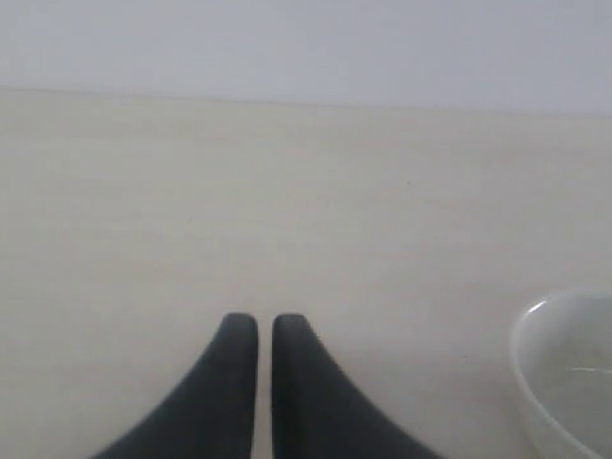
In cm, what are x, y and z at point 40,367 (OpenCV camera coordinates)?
(-14.8, 7.7, 34.9)

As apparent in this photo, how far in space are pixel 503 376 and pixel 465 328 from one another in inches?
1.55

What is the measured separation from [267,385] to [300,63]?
56.9cm

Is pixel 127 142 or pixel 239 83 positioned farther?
pixel 239 83

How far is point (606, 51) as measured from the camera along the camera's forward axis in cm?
63.1

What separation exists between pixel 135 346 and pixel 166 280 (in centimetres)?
6.1

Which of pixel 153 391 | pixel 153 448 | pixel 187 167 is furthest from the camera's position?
pixel 187 167

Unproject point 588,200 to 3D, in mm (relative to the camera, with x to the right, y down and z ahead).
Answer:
(229, -24, 531)

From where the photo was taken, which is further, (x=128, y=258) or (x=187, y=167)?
(x=187, y=167)

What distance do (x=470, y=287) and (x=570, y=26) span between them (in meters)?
0.33

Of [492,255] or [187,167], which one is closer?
[492,255]

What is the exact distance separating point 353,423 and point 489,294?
0.36m

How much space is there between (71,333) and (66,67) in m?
0.38

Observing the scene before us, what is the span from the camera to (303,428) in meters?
0.08

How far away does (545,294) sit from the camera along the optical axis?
0.42 meters

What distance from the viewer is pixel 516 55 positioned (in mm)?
635

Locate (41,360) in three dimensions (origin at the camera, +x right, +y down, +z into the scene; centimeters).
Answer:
(-14.9, 7.4, 35.2)

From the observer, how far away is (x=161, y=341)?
368 millimetres

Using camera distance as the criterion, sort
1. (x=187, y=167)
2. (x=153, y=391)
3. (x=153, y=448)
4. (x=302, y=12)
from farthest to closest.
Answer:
(x=302, y=12), (x=187, y=167), (x=153, y=391), (x=153, y=448)

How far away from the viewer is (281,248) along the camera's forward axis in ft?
1.48

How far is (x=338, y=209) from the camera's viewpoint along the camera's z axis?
0.50m

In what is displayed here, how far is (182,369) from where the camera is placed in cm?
33.6

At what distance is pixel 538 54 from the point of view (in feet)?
2.08
